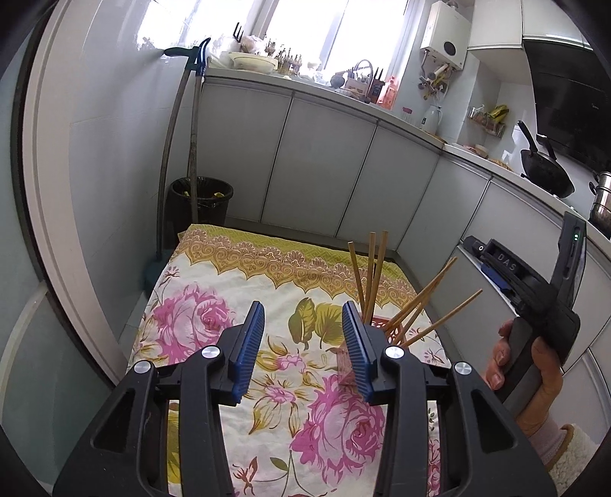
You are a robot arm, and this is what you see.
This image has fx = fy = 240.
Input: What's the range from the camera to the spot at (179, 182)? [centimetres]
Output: 83.8 cm from the camera.
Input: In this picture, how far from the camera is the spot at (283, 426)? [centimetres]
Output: Somewhere near 24.6 cm.
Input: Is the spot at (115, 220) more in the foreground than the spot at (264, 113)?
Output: yep
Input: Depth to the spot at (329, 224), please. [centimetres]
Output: That's 120.8 cm.
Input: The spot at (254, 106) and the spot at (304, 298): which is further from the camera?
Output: The spot at (254, 106) is farther.
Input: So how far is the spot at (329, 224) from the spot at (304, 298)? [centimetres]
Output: About 78.7 cm.
